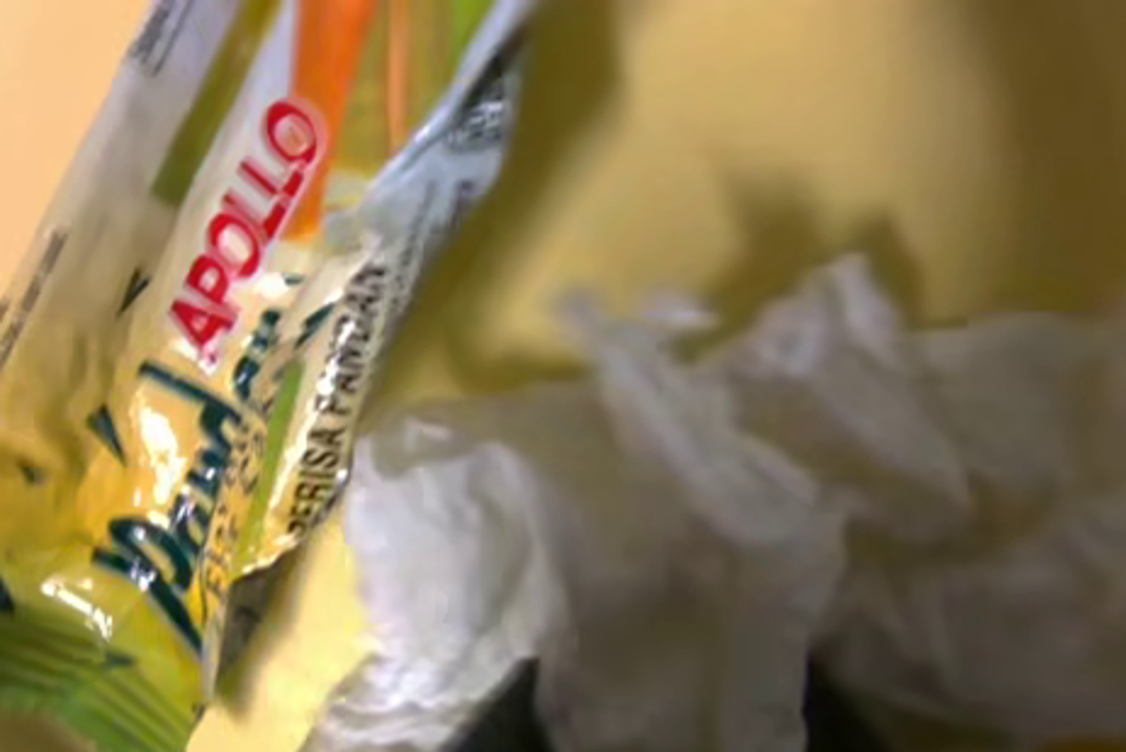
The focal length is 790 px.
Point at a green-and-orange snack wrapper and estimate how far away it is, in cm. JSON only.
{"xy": [134, 466], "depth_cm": 9.6}
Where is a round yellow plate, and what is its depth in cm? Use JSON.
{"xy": [1037, 147], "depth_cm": 8.4}
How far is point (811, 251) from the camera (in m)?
0.090
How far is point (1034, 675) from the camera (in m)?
0.079
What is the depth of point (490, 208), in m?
0.093
